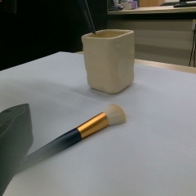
How wide is the cup near column 109, row 60 where the fingers would close on it?
1. 0.027 m
2. 0.187 m
3. 0.098 m
4. 0.051 m
Answer: 3
Camera distance of the cup near column 109, row 60?
1. 0.446 m
2. 0.311 m
Answer: 2
